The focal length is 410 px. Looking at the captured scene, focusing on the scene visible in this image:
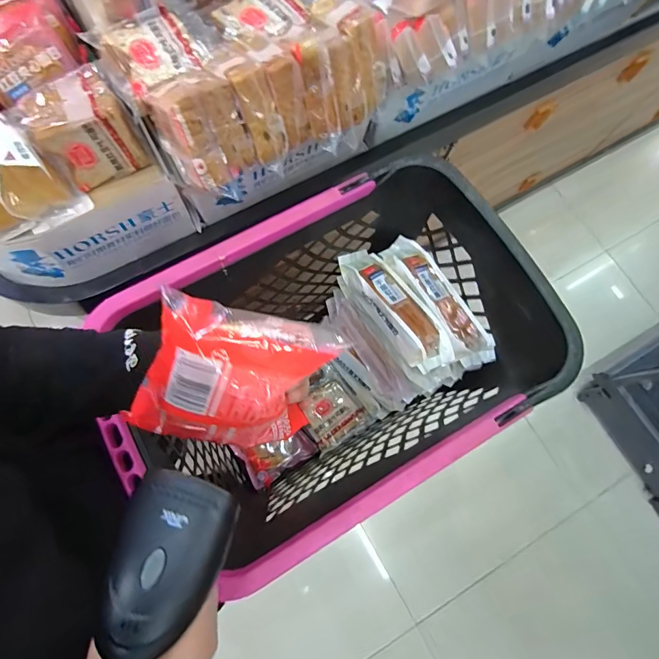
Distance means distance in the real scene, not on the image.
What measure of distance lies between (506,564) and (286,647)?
667 mm

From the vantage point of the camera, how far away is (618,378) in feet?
3.867

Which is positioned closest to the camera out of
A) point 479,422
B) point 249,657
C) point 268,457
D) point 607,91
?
point 479,422

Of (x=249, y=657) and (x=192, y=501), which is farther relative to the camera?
(x=249, y=657)

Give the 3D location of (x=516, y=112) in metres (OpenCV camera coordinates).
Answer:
(0.361, -0.422, 0.813)

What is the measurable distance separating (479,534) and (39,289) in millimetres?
1281

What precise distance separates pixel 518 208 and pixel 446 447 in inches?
54.04

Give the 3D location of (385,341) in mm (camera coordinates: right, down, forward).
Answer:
(94, 20, 705)

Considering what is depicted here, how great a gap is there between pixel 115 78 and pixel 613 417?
150.7cm

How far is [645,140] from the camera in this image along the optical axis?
5.689ft

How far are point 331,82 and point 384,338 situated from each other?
0.394m

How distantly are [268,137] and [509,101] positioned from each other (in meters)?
0.507

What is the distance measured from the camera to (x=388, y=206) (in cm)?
65.2

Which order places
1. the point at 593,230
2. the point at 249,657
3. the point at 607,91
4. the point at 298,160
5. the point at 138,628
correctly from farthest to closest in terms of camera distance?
the point at 593,230
the point at 249,657
the point at 607,91
the point at 298,160
the point at 138,628

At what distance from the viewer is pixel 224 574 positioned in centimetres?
43.3

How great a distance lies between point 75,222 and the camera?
0.487 meters

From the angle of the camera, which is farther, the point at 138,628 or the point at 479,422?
the point at 479,422

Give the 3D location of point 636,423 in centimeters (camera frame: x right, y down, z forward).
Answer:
(88.1, 27.2, 124.2)

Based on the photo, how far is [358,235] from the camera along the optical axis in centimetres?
68.9

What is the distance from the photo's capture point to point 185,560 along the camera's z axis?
213mm

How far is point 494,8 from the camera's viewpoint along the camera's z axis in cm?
50.8

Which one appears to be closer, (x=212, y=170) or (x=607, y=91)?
(x=212, y=170)

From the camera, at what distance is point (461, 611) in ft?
3.929
